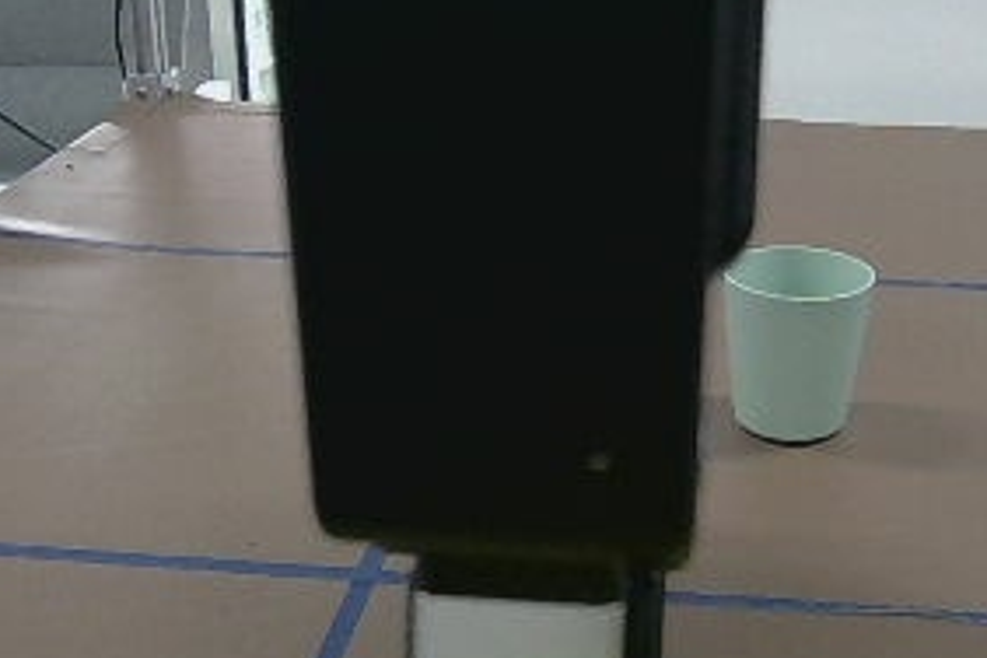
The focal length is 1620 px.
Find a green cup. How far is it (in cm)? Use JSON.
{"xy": [796, 299], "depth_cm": 79.5}
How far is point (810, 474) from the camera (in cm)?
79.4
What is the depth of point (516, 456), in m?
0.115
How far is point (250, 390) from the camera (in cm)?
88.0
